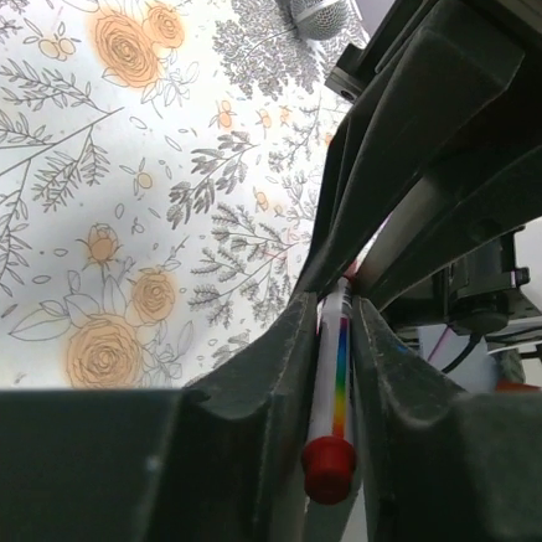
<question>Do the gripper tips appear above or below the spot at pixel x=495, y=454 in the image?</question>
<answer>Above.</answer>
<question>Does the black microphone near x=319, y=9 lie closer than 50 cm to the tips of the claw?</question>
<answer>Yes.</answer>
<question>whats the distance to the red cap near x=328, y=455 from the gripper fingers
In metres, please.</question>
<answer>0.06 m.</answer>
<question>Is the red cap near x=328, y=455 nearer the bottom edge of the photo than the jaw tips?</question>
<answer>Yes.</answer>
